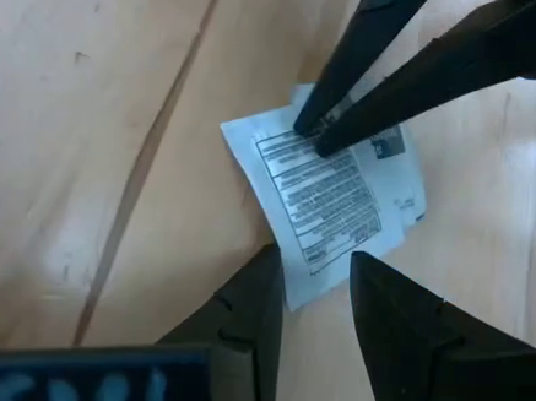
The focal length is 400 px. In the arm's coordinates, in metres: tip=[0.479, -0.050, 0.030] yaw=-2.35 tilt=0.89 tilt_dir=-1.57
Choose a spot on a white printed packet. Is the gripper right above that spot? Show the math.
White printed packet: pixel (326, 199)
Going straight down, the gripper lands at: (298, 268)
Gap right in the picture ≈ 0.010 m
Gap up in the picture ≈ 0.021 m
Picture right, in the arm's axes = (cos(yaw), sin(yaw)) = (cos(-2.35), sin(-2.35)) = (-0.703, -0.711)
Picture up, in the arm's axes = (-sin(yaw), cos(yaw)) = (0.711, -0.703)
Move = gap right × picture right + gap up × picture up = 0.010 × (-0.703, -0.711) + 0.021 × (0.711, -0.703) = (0.008, -0.022) m
Target = tip + move = (0.479, -0.050) + (0.008, -0.022) = (0.487, -0.072) m
Length of the move = √(0.008² + (-0.022)²) = 0.023 m
Lined up (within 0.02 m)? 0.023 ≥ 0.02, so no
